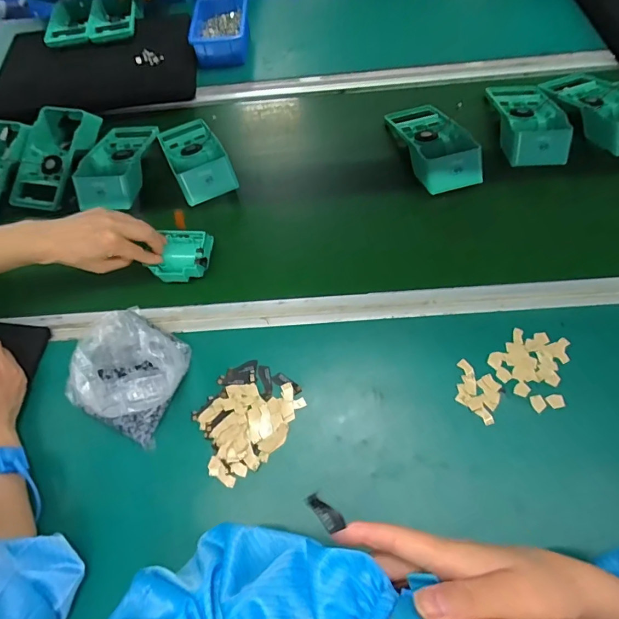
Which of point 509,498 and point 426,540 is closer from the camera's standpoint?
point 426,540

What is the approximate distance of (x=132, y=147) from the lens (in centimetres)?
67.4

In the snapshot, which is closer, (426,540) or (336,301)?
(426,540)

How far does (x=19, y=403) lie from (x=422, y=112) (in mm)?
686

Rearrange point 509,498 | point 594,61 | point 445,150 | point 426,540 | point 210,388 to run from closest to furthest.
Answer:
point 426,540 < point 509,498 < point 210,388 < point 445,150 < point 594,61

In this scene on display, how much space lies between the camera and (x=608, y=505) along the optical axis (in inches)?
16.62

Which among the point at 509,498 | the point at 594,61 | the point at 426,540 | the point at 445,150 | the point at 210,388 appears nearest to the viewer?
the point at 426,540

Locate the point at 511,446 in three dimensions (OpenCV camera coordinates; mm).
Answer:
(209, 142, 440)

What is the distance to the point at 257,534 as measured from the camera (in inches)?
12.68

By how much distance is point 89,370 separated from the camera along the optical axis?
0.460m

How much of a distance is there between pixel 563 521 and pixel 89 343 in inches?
20.87

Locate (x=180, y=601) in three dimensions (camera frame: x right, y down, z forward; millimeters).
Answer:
(-82, 185, 270)

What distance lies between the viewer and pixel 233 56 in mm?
757

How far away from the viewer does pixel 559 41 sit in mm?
868

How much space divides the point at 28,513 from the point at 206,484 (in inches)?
6.93

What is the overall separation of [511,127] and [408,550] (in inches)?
21.94

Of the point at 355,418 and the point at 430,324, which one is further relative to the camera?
the point at 430,324

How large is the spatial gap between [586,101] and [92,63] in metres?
0.823

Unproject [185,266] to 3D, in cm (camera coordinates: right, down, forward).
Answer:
(-15.7, -5.5, 53.8)

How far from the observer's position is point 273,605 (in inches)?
9.94

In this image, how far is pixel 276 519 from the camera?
42.4cm

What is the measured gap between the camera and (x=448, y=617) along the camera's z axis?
0.239m

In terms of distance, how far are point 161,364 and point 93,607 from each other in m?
0.232
